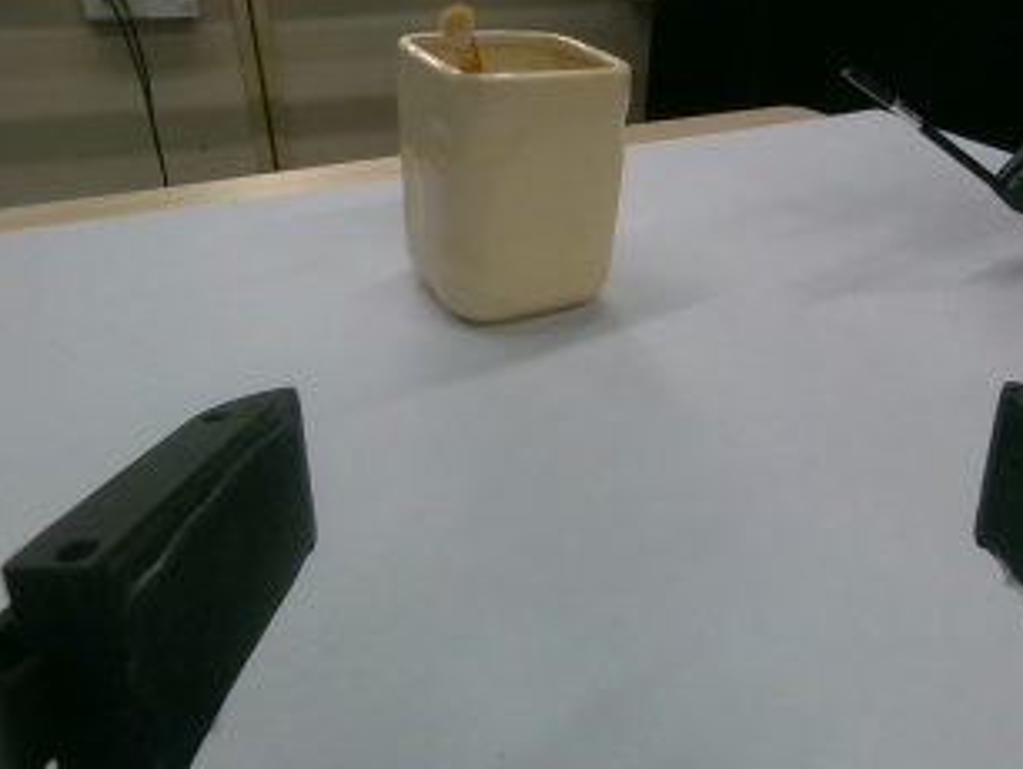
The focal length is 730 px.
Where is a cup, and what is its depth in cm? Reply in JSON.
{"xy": [516, 125], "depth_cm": 27.6}
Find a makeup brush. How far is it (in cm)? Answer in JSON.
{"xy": [456, 21], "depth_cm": 24.8}
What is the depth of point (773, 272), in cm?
39.7
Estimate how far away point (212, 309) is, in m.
0.326
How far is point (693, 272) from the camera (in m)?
0.391
